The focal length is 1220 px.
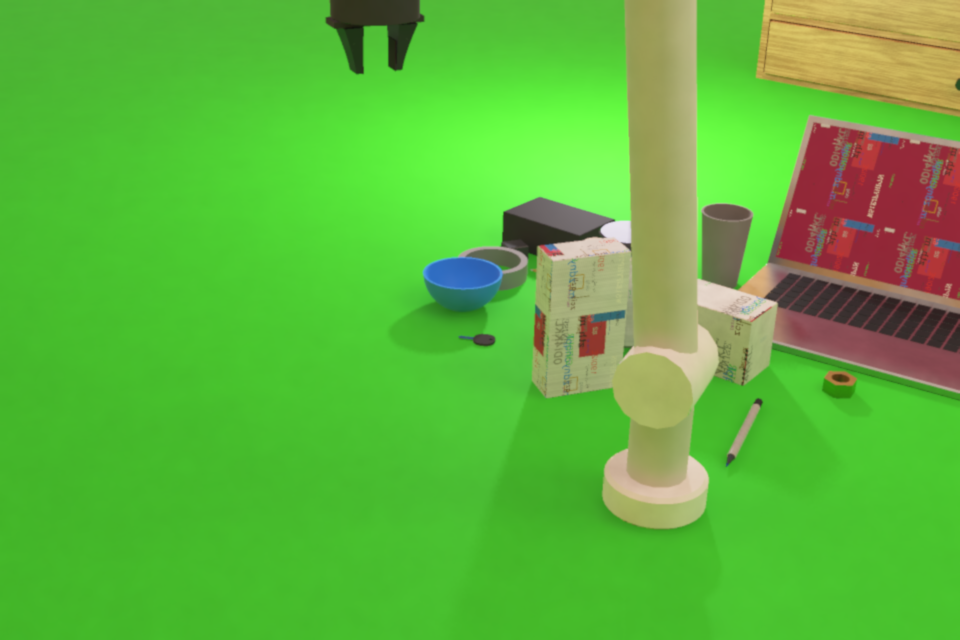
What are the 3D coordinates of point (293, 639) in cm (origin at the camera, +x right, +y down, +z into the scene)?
(-15.0, 25.8, 98.3)

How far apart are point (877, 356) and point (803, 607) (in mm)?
480

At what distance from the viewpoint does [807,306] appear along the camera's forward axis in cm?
154.4

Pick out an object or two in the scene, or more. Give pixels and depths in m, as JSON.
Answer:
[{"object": "key", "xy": [480, 339], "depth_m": 1.462}, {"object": "laptop", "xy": [870, 255], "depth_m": 1.605}]

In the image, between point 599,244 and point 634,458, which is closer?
point 634,458

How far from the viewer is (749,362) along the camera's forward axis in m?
1.371

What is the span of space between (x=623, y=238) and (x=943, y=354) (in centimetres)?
40.2

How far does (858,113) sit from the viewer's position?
237.5 cm

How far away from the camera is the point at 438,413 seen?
1.310 m

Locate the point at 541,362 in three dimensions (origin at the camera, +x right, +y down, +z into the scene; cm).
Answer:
(6.8, 4.7, 134.1)

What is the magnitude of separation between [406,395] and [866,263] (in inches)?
26.21

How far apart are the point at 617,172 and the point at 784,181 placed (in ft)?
0.899

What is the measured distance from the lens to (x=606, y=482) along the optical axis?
114.6 centimetres

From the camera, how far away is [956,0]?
90.13 inches

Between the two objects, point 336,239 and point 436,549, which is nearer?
point 436,549

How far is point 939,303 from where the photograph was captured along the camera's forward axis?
1.560m

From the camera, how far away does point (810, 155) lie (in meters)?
1.655

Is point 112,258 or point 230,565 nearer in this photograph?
point 230,565
